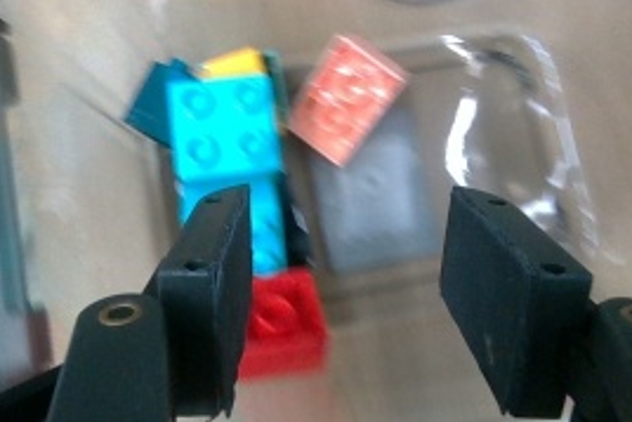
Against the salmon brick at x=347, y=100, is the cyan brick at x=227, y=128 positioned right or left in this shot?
left
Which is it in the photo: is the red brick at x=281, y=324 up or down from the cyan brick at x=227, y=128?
down
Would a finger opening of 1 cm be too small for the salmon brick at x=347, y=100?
yep
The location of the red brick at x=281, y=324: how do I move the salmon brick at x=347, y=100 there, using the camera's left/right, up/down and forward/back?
left: 2.6 cm, then down: 8.3 cm, then back: 5.4 cm
